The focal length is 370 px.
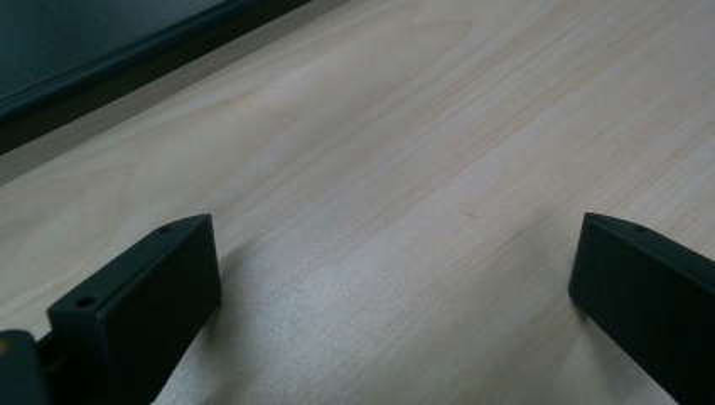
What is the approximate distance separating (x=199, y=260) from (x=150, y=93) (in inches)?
4.46

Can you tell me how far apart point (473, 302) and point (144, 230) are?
11.6 centimetres

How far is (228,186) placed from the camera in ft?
0.453

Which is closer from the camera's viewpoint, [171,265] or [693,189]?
[171,265]

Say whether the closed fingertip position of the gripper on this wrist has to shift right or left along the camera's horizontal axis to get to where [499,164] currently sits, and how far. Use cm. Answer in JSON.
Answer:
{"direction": "right", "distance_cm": 4.6}

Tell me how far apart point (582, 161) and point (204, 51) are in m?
0.173

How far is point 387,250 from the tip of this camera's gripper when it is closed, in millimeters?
15

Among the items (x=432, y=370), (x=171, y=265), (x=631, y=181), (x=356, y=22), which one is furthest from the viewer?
(x=356, y=22)

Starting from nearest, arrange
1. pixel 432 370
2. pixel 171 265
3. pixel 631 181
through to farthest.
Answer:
1. pixel 171 265
2. pixel 432 370
3. pixel 631 181

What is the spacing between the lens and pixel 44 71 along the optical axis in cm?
15.4

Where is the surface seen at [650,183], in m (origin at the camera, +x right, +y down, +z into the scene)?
(0.111, -0.008, 0.138)

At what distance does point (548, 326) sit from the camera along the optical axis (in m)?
0.114

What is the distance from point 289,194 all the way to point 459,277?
67 millimetres

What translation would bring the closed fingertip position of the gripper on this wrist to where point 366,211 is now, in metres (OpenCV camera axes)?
(-0.006, -0.004, 0.020)

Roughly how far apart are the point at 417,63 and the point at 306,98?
0.054 m

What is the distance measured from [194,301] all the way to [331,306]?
0.154 ft

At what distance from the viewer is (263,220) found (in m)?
0.131

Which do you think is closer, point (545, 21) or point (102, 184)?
point (102, 184)

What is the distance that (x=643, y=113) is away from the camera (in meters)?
0.154

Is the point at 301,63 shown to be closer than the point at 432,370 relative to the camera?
No

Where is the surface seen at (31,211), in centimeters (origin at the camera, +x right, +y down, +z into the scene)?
(-12.1, 0.3, 13.4)

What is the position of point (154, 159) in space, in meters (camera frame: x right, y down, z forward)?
(-0.081, -0.017, 0.144)

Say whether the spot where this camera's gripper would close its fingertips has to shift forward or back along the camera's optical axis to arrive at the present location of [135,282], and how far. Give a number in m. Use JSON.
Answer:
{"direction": "back", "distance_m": 0.050}

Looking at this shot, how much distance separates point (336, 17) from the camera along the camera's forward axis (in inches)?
7.26

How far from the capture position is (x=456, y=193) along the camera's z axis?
0.136 metres

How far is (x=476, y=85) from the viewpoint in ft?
0.532

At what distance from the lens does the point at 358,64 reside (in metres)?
0.168
